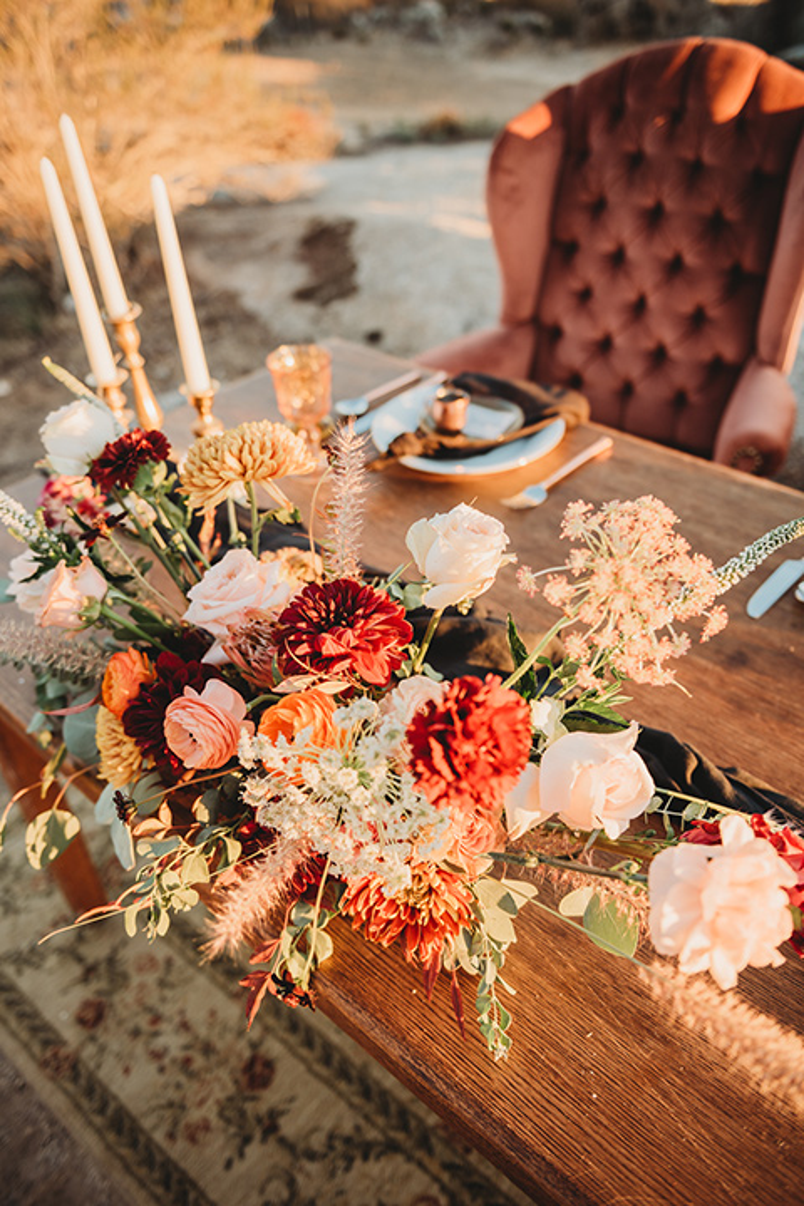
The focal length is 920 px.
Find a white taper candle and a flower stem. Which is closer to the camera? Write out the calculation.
White taper candle: at (79, 282), depth ≈ 76.2 cm
Flower stem: at (568, 866), depth ≈ 51.2 cm
Compare the depths: 51.2 < 76.2
Answer: flower stem
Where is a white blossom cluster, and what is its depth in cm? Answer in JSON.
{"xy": [344, 798], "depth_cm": 47.9}
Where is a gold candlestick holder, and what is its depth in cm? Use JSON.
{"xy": [138, 369], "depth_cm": 86.9}
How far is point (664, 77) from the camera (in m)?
1.247
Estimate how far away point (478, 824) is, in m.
0.497
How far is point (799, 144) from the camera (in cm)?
116.6
